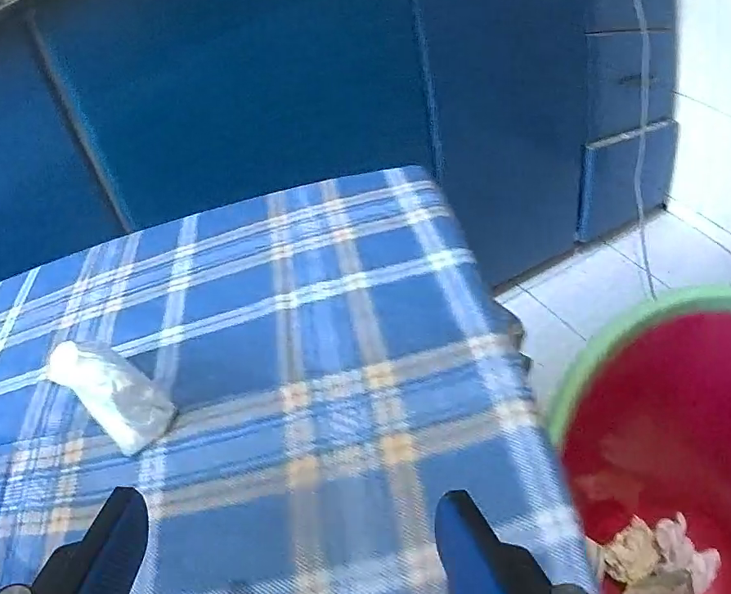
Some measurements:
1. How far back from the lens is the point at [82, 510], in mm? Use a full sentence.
The point at [82, 510] lies at roughly 178 mm from the camera.
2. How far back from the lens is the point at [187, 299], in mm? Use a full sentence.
The point at [187, 299] lies at roughly 280 mm from the camera.
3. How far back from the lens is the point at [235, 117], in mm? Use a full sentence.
The point at [235, 117] lies at roughly 581 mm from the camera.
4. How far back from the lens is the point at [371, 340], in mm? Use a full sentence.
The point at [371, 340] lies at roughly 229 mm from the camera.
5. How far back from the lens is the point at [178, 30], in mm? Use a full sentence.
The point at [178, 30] lies at roughly 489 mm from the camera.
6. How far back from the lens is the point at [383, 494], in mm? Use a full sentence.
The point at [383, 494] lies at roughly 169 mm from the camera.
